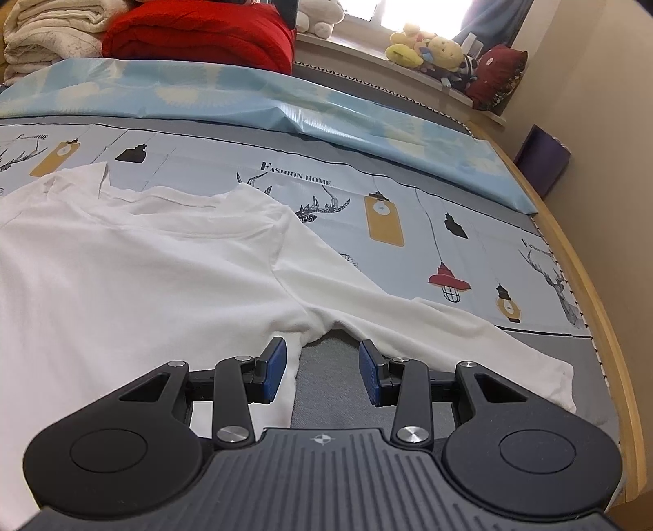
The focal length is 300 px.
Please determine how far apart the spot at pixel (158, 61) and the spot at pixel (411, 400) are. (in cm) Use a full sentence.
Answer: The straight-line distance between the spot at pixel (158, 61) and the spot at pixel (411, 400) is 89.1 centimetres.
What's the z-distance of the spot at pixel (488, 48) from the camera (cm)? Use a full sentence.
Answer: Measured from the camera, the spot at pixel (488, 48) is 115.9 centimetres away.
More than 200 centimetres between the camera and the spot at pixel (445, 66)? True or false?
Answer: false
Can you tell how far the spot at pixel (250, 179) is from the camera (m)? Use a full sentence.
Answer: Measured from the camera, the spot at pixel (250, 179) is 0.458 metres away.
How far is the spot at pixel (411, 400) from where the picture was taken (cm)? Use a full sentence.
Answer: The spot at pixel (411, 400) lies at roughly 7.2 centimetres from the camera.
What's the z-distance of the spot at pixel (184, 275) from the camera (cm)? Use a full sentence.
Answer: The camera is separated from the spot at pixel (184, 275) by 29.9 centimetres.
